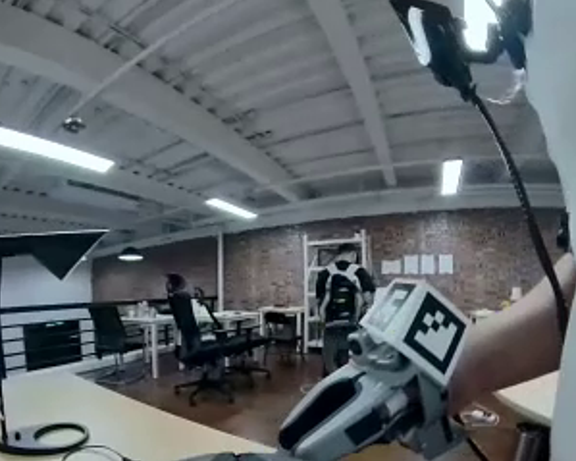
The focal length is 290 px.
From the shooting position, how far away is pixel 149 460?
372 millimetres

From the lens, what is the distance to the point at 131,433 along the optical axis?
0.449 metres

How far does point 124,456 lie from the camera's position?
36.4 centimetres

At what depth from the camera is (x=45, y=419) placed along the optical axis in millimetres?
397

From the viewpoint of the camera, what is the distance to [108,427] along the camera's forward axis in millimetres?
447

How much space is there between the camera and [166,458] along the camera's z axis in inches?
15.39

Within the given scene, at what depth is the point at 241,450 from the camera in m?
0.468

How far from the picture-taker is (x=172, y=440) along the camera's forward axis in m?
0.458

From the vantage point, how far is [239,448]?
475 millimetres
